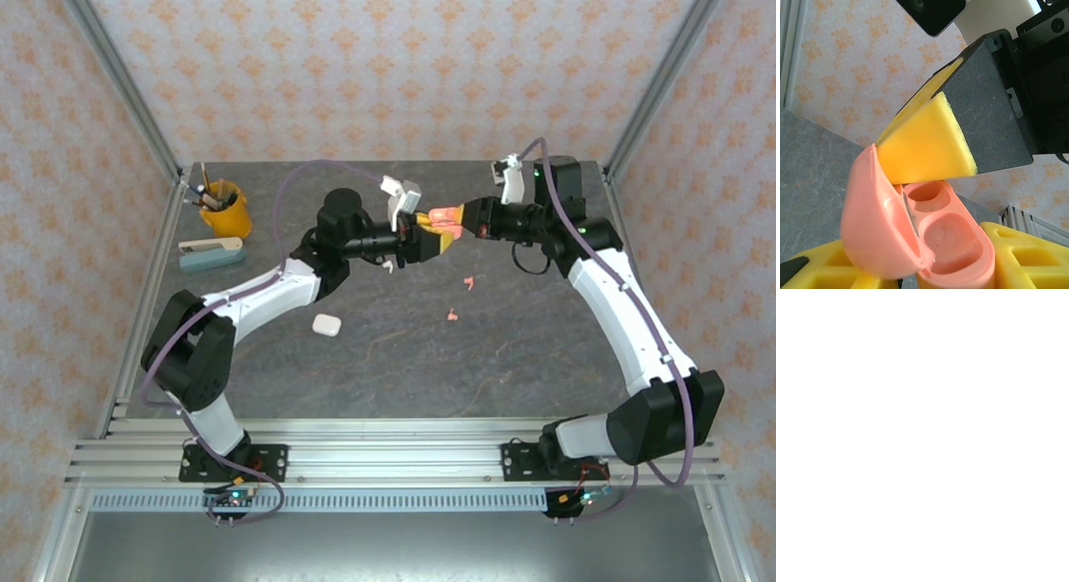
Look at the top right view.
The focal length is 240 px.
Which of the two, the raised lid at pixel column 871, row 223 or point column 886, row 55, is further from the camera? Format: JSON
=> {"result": "point column 886, row 55"}
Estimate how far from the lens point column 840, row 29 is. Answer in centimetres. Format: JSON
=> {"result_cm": 58.4}
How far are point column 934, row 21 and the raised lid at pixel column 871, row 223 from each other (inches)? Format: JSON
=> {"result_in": 5.1}
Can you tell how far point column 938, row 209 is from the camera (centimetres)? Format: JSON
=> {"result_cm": 8.4}
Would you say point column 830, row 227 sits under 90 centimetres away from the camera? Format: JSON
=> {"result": true}
